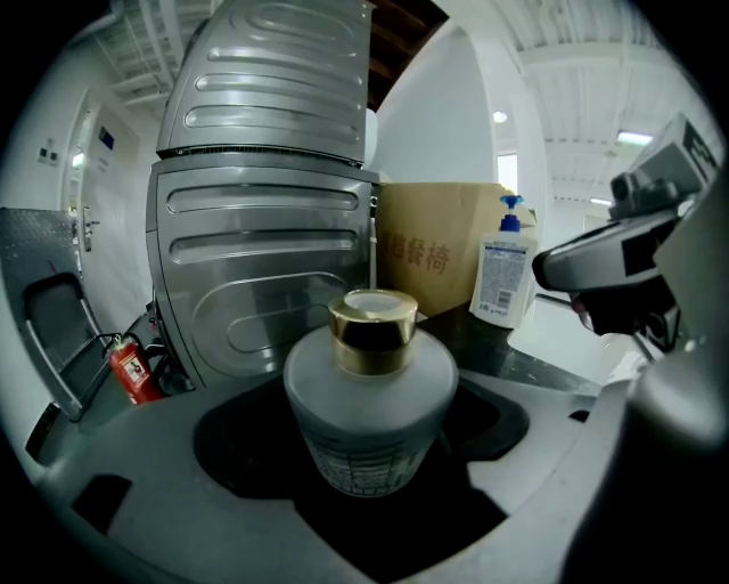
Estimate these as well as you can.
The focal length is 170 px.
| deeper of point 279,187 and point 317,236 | point 317,236 |
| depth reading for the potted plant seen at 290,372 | no potted plant in this image |
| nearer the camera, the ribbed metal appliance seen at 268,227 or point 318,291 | the ribbed metal appliance seen at 268,227 |
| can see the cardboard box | yes |
